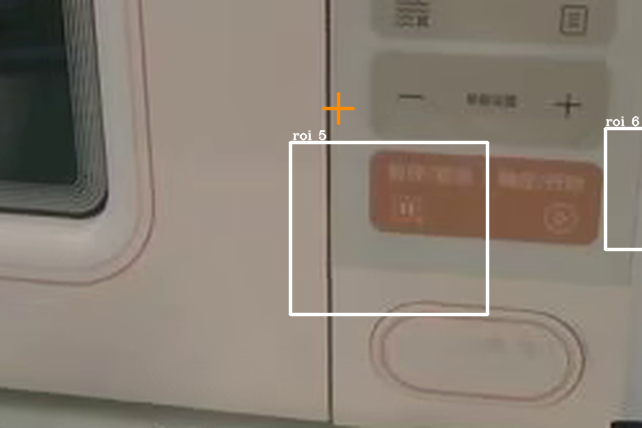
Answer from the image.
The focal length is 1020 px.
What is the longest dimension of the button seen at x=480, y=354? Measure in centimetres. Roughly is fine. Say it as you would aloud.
Six centimetres
